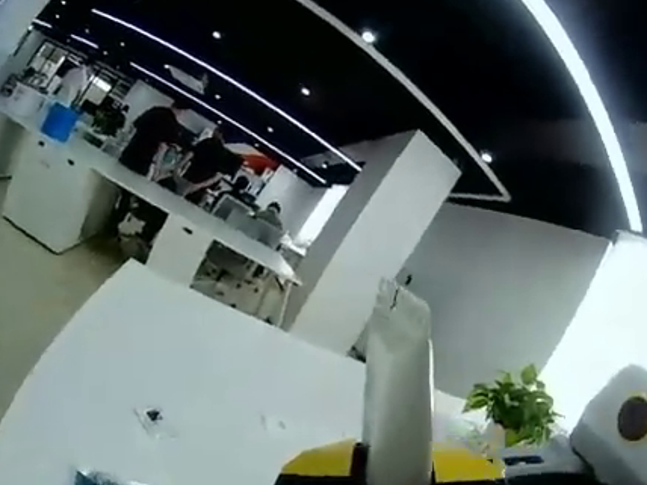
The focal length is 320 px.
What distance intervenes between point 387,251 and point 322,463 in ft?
9.851

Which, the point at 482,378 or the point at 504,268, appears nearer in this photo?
the point at 482,378

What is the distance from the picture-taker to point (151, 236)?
3.173m

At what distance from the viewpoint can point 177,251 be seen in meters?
2.188

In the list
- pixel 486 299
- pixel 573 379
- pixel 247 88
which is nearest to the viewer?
pixel 573 379

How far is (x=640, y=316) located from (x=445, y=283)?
2135 mm

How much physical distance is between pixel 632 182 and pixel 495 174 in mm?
1630

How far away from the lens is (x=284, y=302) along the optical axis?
2.894m

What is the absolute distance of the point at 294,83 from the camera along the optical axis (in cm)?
391.8

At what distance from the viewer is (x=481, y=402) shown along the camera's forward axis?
981 millimetres

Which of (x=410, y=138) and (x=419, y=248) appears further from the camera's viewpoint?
(x=419, y=248)

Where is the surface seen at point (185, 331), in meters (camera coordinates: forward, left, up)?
(0.731, 0.357, -0.205)

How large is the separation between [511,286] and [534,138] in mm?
1433

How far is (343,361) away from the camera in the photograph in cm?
118.9

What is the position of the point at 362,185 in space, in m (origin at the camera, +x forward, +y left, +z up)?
(3.145, -0.368, 0.576)

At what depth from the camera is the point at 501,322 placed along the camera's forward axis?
8.345 ft

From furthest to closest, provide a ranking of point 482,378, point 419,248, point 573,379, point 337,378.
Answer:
1. point 419,248
2. point 482,378
3. point 573,379
4. point 337,378

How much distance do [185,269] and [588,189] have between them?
331.3 cm

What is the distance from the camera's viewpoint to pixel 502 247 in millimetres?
2973

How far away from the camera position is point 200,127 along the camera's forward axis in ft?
18.557

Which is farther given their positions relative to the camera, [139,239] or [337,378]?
[139,239]

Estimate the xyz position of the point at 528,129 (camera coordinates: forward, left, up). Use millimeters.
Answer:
(2052, -1545, 986)

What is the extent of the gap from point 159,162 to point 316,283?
6.919 feet
